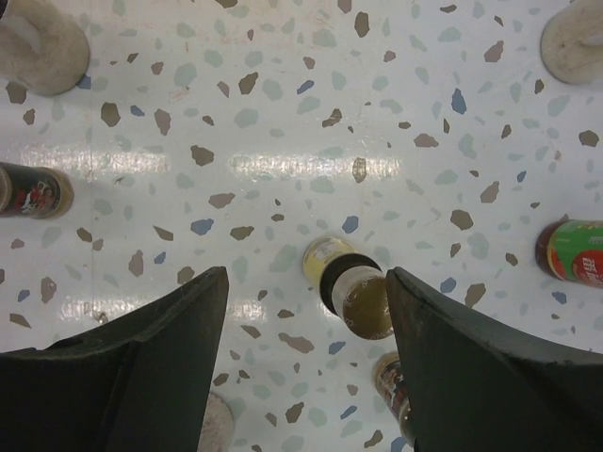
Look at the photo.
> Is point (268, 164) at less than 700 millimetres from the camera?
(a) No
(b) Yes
b
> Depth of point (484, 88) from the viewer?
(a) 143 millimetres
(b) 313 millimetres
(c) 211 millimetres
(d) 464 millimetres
b
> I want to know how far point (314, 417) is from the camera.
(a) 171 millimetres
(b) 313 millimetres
b
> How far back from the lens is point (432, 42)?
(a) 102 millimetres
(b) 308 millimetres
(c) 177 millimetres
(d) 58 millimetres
b
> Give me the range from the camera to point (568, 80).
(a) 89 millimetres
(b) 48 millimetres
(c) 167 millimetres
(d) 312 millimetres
d
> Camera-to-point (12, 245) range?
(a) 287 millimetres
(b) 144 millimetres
a
